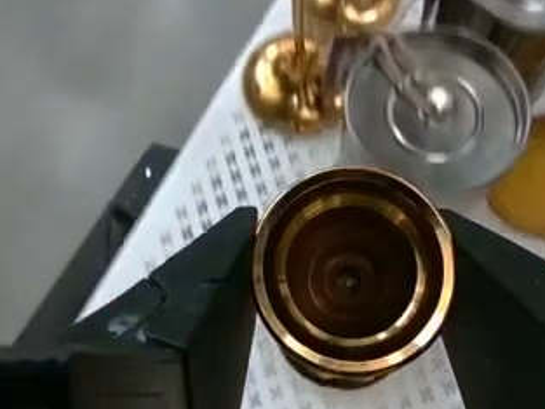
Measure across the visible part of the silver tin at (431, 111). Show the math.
Real size: about 7.5 cm
Endpoints: (345, 111), (530, 111)
Size in pixels = 530 - 345 = 185 px
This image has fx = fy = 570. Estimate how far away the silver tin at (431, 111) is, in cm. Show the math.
Distance = focal length * real size / size in pixels = 570 * 7.5 / 185 = 23.1 cm
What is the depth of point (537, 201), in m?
0.28
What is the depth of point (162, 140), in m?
1.41
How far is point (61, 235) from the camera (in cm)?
133.0
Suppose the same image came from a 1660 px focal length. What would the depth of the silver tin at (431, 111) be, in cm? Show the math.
Distance = focal length * real size / size in pixels = 1660 * 7.5 / 185 = 67.3 cm
